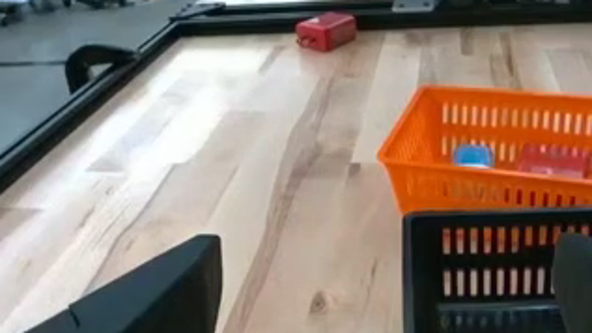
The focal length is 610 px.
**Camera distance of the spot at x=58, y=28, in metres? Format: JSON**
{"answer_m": 3.772}

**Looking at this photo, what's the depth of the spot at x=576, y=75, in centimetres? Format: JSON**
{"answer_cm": 56.0}

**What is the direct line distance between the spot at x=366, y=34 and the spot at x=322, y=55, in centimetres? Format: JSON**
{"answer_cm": 7.6}

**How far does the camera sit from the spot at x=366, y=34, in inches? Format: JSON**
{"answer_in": 28.6}

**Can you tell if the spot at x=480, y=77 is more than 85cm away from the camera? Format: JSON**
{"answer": false}

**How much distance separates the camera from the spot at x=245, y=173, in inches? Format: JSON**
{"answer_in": 18.8}

